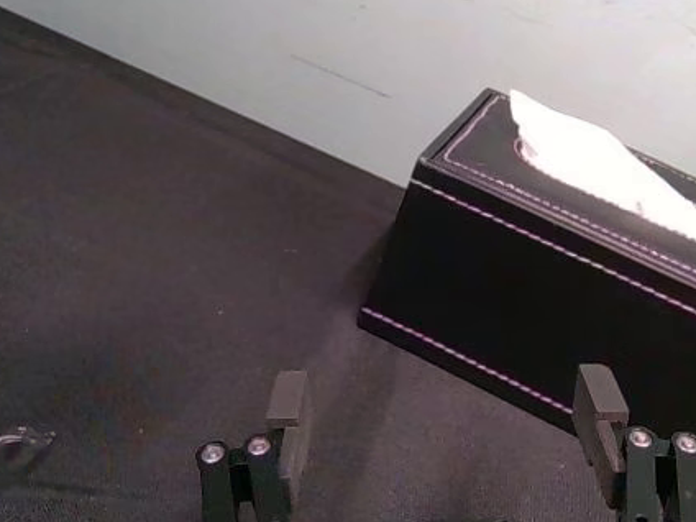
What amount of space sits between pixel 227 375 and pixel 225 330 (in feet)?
0.083

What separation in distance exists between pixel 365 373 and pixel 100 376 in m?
0.108

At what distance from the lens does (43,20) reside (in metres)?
0.832

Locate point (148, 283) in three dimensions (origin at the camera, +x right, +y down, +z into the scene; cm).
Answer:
(-9.0, 1.0, 30.4)

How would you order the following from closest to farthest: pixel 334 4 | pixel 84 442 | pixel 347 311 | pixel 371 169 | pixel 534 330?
pixel 84 442
pixel 534 330
pixel 347 311
pixel 334 4
pixel 371 169

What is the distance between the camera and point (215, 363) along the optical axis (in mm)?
277

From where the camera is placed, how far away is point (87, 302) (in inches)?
11.19

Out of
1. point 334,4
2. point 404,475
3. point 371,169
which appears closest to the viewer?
point 404,475

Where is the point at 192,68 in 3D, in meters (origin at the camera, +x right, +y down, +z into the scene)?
(-0.183, -0.229, 0.769)

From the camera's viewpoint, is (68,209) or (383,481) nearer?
(383,481)

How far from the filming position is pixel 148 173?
1.221 feet

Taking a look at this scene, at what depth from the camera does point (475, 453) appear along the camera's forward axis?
272 mm

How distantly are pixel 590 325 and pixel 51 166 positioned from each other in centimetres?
28.4

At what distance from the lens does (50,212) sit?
1.064 ft

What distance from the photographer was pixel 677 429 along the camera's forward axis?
10.58 inches

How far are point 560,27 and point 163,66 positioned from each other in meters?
0.470

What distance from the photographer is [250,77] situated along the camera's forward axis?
2.433 feet

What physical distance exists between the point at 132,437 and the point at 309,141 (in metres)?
0.548

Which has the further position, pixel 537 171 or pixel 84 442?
pixel 537 171

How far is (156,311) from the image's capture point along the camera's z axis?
0.955 ft

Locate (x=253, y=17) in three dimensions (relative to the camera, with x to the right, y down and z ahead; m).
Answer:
(-0.103, -0.268, 0.703)

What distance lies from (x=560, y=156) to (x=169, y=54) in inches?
24.06

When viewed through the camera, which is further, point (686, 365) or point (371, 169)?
point (371, 169)
